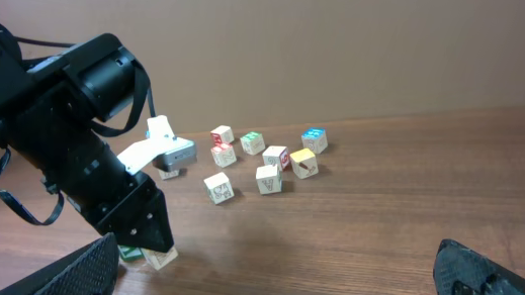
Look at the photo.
Please work out how wide the baseball cube at pixel 303,159 is. [inches]
The baseball cube at pixel 303,159: about 1.4 in.
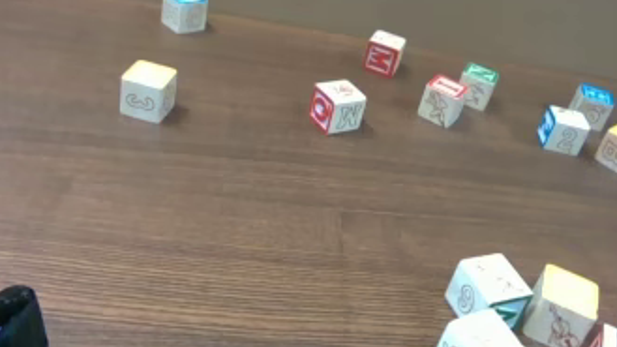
Please work out how wide the yellow-topped cube at pixel 561,310 is. [inches]
The yellow-topped cube at pixel 561,310: about 1.3 in.
